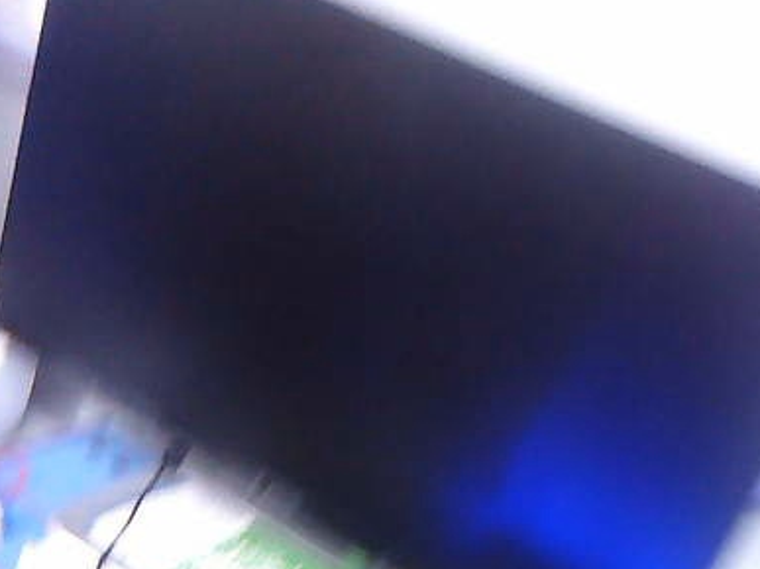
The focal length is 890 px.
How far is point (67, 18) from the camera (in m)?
0.578
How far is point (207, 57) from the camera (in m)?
0.542
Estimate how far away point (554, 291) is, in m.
0.485
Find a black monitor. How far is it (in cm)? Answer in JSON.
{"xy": [434, 350], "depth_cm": 52.2}
